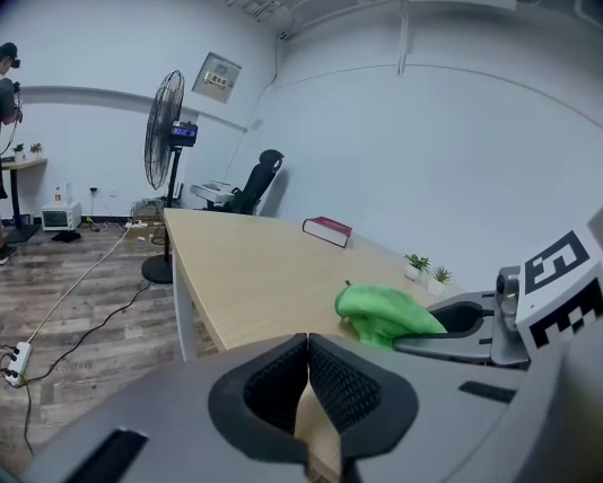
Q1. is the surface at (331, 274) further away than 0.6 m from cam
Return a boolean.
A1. False

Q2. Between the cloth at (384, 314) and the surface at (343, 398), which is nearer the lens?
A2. surface at (343, 398)

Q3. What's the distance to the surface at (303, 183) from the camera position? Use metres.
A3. 1.495

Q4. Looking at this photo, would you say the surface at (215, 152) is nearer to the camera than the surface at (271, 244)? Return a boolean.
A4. False

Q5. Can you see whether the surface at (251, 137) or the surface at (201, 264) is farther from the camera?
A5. surface at (251, 137)

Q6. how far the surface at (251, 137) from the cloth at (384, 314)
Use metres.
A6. 2.456

